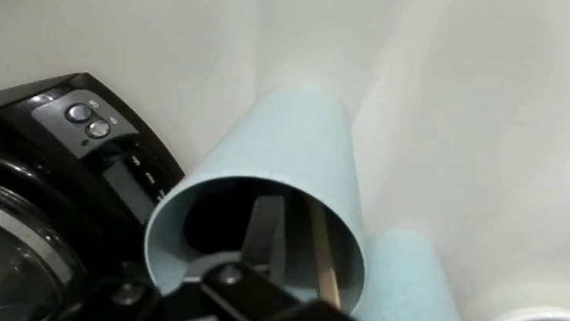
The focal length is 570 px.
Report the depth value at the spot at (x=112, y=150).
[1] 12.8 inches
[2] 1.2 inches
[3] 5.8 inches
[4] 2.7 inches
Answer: 1
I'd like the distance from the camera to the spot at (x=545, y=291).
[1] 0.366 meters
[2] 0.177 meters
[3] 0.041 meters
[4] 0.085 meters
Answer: 1
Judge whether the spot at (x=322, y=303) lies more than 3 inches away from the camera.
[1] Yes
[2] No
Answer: 1
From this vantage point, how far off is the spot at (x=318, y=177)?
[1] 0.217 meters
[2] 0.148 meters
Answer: 1
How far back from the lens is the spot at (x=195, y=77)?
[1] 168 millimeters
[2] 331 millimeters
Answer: 2
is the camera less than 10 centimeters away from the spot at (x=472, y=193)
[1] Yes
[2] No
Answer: 2
